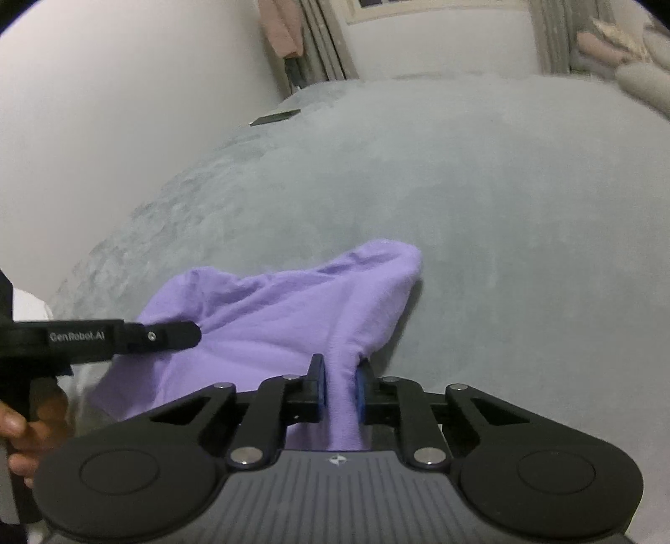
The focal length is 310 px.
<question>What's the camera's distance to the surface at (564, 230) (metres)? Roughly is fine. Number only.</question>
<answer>0.20</answer>
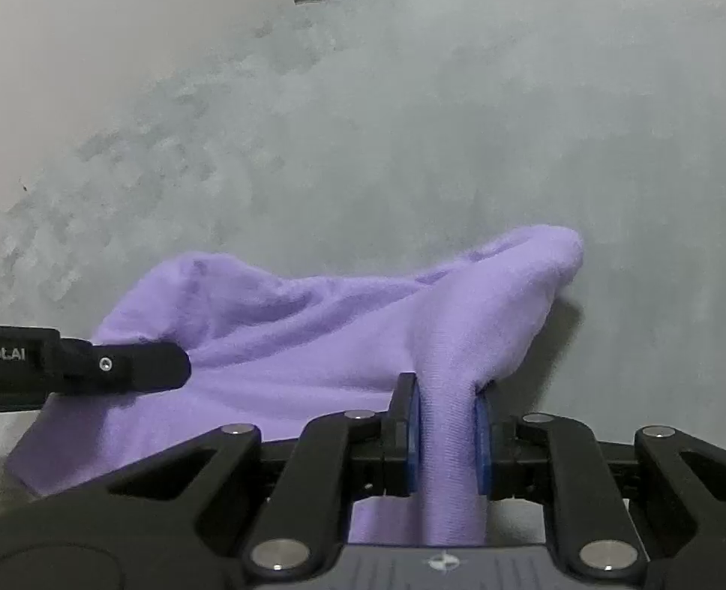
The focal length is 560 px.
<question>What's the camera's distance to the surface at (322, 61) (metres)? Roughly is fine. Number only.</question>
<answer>0.59</answer>
